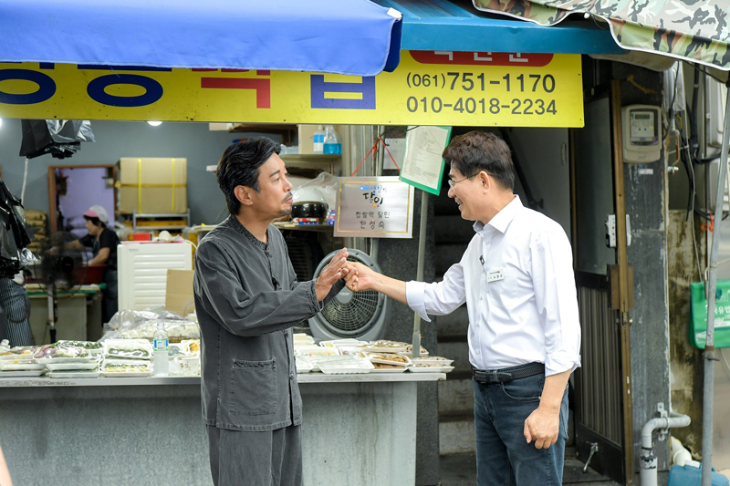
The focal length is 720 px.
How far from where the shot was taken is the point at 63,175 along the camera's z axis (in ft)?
43.2

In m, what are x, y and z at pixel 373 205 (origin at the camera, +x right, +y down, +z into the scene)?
(0.06, -0.26, 4.96)

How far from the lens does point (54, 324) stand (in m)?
9.16

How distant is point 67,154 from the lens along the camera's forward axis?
256 inches

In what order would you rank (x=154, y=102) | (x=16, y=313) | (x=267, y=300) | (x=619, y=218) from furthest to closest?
(x=16, y=313) > (x=619, y=218) > (x=154, y=102) > (x=267, y=300)

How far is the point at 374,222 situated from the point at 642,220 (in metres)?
1.85

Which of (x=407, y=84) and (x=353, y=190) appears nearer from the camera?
(x=407, y=84)

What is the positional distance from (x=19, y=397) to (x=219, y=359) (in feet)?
5.43

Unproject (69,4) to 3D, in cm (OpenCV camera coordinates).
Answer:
(-107, -86, 259)

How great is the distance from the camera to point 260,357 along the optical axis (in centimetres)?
270

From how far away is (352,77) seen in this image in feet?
11.6

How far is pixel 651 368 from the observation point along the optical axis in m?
4.95

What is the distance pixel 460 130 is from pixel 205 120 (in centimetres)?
346

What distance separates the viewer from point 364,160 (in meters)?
5.39

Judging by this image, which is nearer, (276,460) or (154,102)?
(276,460)

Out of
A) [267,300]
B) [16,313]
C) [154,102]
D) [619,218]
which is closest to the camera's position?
[267,300]

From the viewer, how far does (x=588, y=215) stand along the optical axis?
16.9 feet

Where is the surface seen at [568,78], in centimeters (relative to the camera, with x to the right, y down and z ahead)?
(108, -87, 378)

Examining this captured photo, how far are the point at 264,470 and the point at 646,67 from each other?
3300 mm

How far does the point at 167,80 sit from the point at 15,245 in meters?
3.24

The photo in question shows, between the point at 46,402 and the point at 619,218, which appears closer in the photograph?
the point at 46,402

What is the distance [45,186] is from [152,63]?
11.7 metres

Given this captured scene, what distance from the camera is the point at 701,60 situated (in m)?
3.38
